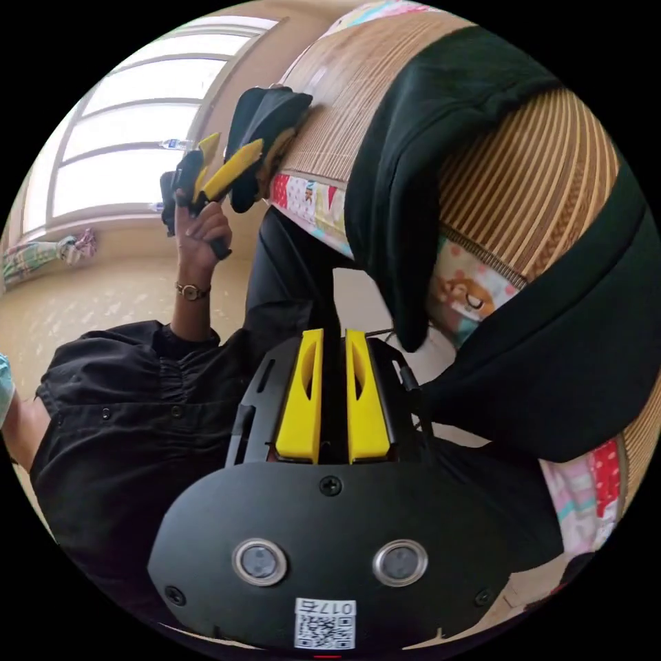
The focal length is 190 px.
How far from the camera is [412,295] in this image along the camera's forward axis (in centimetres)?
16.0

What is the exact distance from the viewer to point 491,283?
4.24 inches

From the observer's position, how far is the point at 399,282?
0.500 feet

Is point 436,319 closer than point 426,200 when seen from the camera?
No

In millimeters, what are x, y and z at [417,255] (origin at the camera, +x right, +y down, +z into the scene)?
(72, -65, 137)

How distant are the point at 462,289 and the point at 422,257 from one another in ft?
0.136

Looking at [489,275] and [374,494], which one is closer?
[374,494]

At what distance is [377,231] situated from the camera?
0.144 metres

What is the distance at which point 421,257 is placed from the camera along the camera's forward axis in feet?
0.453

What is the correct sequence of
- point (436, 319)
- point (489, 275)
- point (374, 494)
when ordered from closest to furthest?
point (374, 494) → point (489, 275) → point (436, 319)

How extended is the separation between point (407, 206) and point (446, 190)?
0.047 meters

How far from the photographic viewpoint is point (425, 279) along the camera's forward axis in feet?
0.492

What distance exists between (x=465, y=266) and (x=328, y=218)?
0.649 feet

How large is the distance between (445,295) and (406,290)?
35 mm

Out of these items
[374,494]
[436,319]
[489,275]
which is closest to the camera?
[374,494]

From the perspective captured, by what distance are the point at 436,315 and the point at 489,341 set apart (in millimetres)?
57

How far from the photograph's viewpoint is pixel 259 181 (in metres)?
0.380

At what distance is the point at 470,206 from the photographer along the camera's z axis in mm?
103

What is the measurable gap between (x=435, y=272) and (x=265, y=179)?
485 millimetres

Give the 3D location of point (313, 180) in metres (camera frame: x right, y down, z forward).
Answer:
(-0.023, -0.240, 0.239)

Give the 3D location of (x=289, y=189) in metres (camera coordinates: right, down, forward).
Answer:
(-0.075, -0.284, 0.304)

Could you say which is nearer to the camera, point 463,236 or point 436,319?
point 463,236

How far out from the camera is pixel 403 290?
0.157 metres
